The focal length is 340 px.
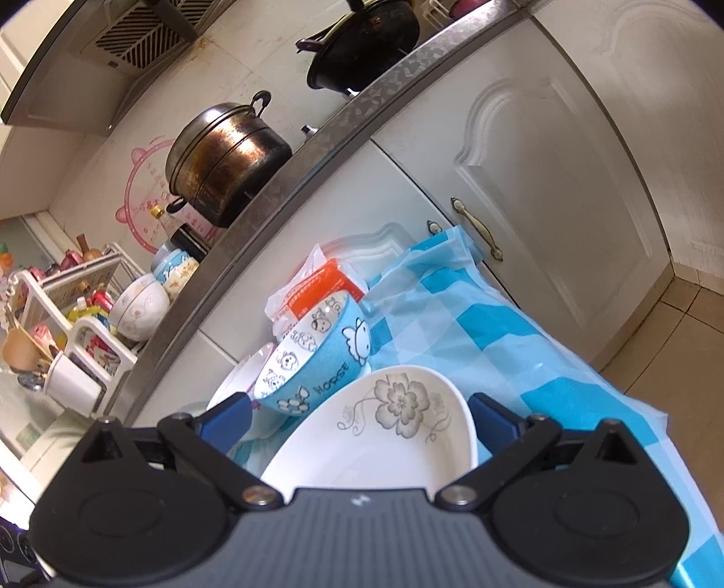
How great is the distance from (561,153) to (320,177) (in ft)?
1.315

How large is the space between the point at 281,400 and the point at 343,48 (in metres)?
0.612

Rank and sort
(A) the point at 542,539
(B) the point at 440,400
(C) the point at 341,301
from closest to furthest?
(A) the point at 542,539
(B) the point at 440,400
(C) the point at 341,301

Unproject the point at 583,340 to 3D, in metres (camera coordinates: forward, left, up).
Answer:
(0.574, -0.447, -0.048)

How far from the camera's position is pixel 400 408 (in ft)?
0.525

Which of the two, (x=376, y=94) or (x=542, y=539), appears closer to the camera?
(x=542, y=539)

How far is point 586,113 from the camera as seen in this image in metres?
0.419

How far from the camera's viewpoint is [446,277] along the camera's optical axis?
1.014 feet

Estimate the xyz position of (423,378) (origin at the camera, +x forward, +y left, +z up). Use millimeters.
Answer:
(151, -28, -28)

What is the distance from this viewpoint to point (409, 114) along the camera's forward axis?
0.416 meters

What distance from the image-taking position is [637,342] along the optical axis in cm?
57.9

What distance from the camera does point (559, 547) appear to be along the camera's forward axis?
0.039 metres

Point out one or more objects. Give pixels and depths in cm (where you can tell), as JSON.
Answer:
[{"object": "plate", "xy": [385, 434], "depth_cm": 16.2}, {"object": "blue bowl", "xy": [312, 357], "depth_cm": 22.5}, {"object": "floor", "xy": [679, 325]}]

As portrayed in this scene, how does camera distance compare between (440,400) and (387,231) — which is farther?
(387,231)

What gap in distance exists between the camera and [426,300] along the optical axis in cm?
29.8

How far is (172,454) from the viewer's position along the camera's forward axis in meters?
0.076

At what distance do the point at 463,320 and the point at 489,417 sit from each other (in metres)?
0.136

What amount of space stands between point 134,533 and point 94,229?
126.9cm
